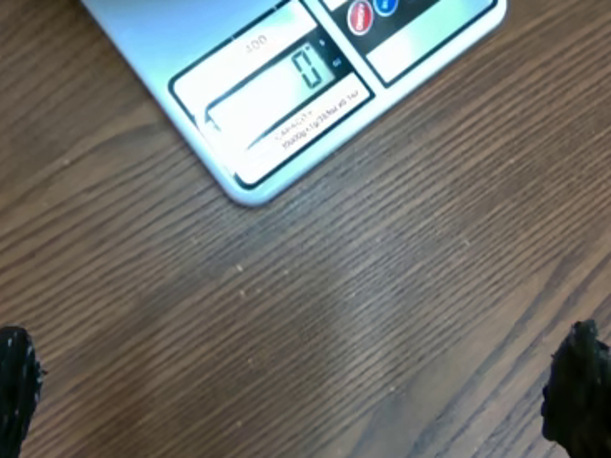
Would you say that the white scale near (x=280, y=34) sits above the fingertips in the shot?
yes
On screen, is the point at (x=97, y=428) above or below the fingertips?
below
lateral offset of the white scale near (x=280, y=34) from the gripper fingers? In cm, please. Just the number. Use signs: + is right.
-0.9
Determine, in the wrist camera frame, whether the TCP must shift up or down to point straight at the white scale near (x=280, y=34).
up
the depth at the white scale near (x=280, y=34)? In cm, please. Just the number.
22.5
